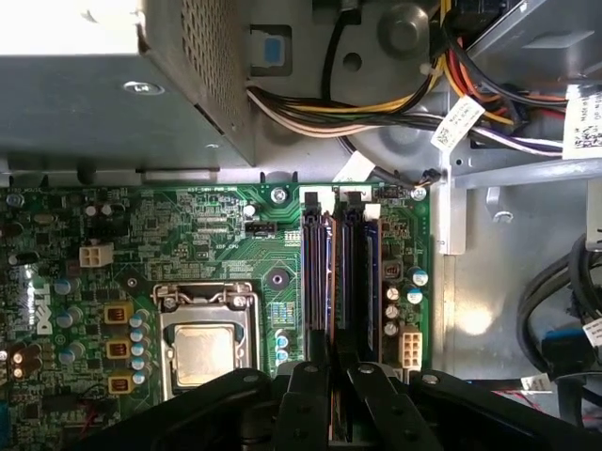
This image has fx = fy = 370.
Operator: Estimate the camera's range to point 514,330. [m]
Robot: 0.218 metres
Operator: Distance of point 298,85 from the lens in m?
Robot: 0.196 metres
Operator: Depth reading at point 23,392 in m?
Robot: 0.193 metres
